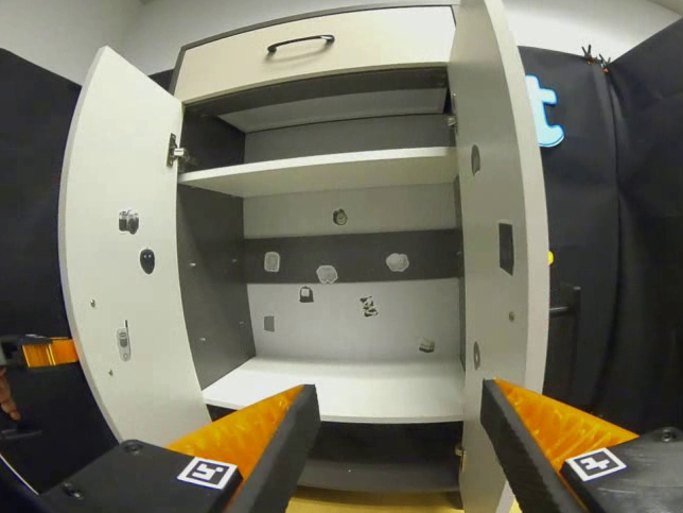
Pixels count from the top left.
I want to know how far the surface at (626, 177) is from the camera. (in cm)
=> ~47.6 cm
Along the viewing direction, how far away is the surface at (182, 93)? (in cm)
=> ~41.3 cm
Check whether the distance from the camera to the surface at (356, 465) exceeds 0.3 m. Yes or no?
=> yes
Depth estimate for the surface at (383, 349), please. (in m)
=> ~0.625 m
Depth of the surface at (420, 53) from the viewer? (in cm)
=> ~32.7 cm
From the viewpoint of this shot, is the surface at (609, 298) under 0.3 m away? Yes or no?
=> no
